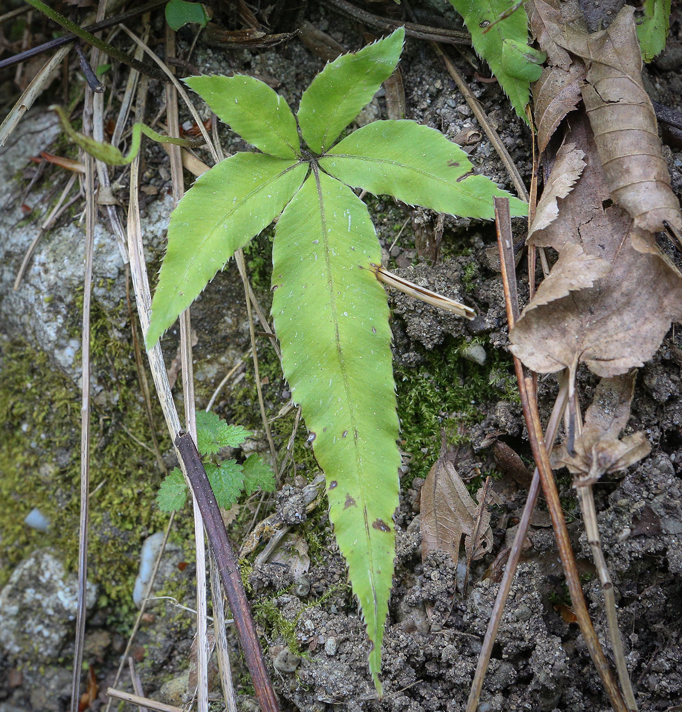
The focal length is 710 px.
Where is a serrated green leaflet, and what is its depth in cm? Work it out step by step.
Pixel: (343, 375)
Opposite edges: (311, 176), (379, 688)
Span in the image = √((379 - 311)² + (688 - 176)²) = 516 px
Physical span ≈ 13.6 cm
Distance = focal length × physical span / span in the image = 710 × 13.6 / 516 = 18.7 cm
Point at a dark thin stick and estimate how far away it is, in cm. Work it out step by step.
Pixel: (89, 72)
Opposite edges: (76, 46), (100, 93)
Span in the image = √((100 - 76)² + (93 - 46)²) = 53 px
Physical span ≈ 1.7 cm
Distance = focal length × physical span / span in the image = 710 × 1.7 / 53 = 22.8 cm
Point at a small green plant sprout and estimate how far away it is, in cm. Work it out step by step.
Pixel: (325, 272)
Opposite edges: (315, 78), (375, 681)
Span in the image = √((375 - 315)² + (681 - 78)²) = 606 px
Physical span ≈ 16.3 cm
Distance = focal length × physical span / span in the image = 710 × 16.3 / 606 = 19.1 cm
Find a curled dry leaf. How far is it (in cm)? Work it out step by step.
Pixel: (451, 514)
Opposite edges: (444, 441), (466, 555)
Span in the image = √((466 - 444)² + (555 - 441)²) = 116 px
Physical span ≈ 3.3 cm
Distance = focal length × physical span / span in the image = 710 × 3.3 / 116 = 20.2 cm
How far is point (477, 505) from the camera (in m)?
0.203
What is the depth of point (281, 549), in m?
0.211
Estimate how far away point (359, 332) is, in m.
0.188
